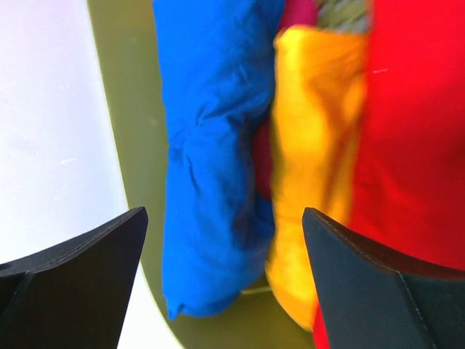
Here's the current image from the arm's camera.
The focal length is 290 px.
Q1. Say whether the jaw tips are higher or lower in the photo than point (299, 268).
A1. In the photo, the jaw tips appear higher than point (299, 268).

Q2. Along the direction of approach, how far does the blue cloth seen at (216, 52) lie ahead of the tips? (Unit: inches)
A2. 3.9 inches from the fingertips.

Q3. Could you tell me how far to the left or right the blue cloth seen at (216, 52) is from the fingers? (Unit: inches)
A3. Something like 0.2 inches to the left.

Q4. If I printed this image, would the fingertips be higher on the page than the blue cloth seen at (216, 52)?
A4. No.

